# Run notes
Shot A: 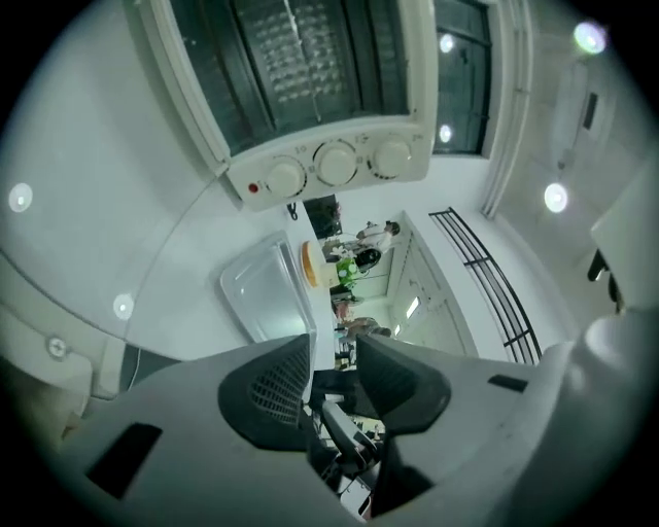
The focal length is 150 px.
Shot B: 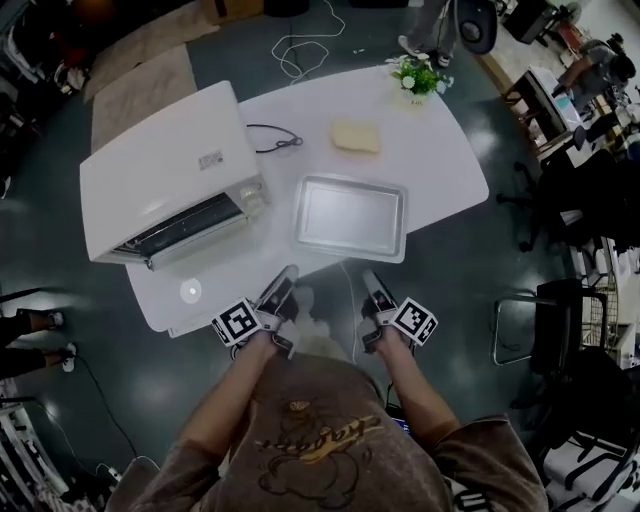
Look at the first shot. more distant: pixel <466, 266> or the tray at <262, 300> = pixel <466, 266>
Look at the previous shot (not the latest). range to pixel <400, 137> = 130 mm
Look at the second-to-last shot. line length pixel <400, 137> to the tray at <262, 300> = 282 mm
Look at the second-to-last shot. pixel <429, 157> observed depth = 146 mm
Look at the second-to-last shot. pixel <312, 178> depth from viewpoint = 169 mm
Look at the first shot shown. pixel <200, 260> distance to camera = 127 mm
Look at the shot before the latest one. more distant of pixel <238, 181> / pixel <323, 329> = pixel <323, 329>
